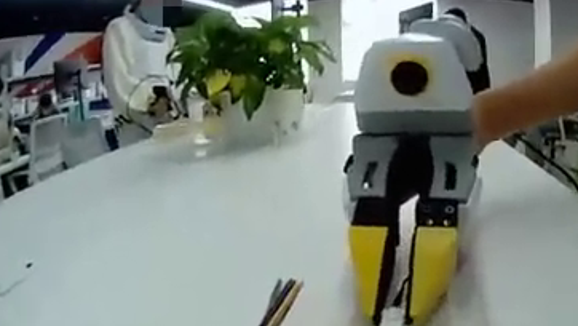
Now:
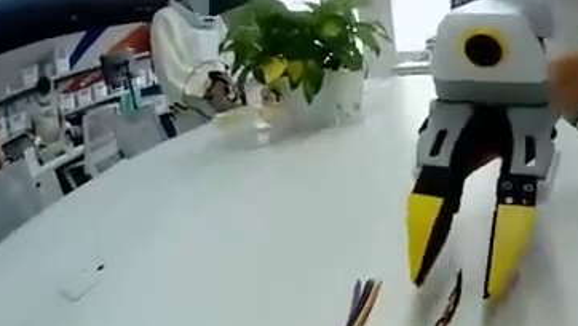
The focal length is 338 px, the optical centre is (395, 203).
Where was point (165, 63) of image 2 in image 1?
[113, 73]
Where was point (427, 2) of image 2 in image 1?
[376, 33]
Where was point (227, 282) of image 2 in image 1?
[150, 282]
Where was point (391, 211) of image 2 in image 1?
[321, 220]
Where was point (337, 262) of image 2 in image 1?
[261, 266]
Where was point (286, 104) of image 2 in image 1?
[226, 119]
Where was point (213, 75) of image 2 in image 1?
[157, 90]
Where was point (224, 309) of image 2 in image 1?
[144, 307]
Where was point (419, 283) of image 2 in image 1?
moved
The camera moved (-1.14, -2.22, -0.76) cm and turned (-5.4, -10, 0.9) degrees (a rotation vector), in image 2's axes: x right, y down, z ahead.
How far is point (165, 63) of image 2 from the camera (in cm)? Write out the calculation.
In image 1: (113, 73)
Lens distortion: too large to triangulate
Estimated depth ~ 110.5 cm
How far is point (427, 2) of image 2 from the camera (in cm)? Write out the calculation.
In image 1: (376, 33)
Lens distortion: too large to triangulate
Estimated depth ~ 458.4 cm
